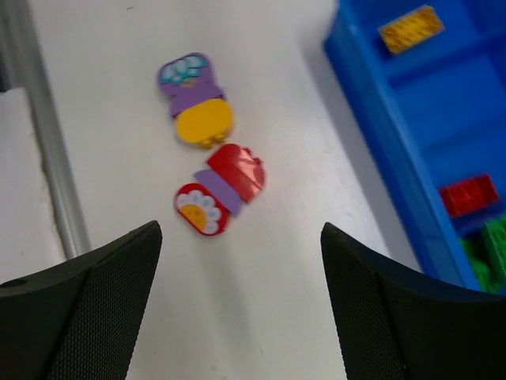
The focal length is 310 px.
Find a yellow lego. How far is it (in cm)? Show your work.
Position in the image: (419, 25)
Endpoints: (385, 42), (437, 16)
Apparent size = √((437 - 385)² + (42 - 16)²) = 58 px
Real size ≈ 6.5 cm
Distance = focal length × real size / apparent size = 310 × 6.5 / 58 = 34.7 cm
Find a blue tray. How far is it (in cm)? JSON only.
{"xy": [428, 104], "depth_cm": 35.4}
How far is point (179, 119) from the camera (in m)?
0.334
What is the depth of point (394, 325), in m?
0.074
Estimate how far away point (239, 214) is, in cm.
35.5
